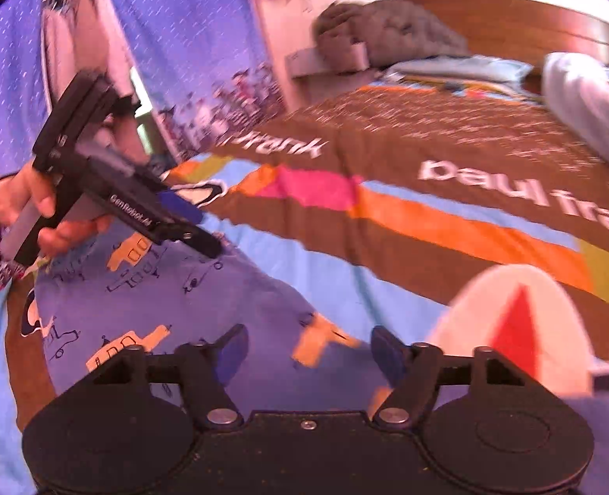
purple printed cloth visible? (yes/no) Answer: Yes
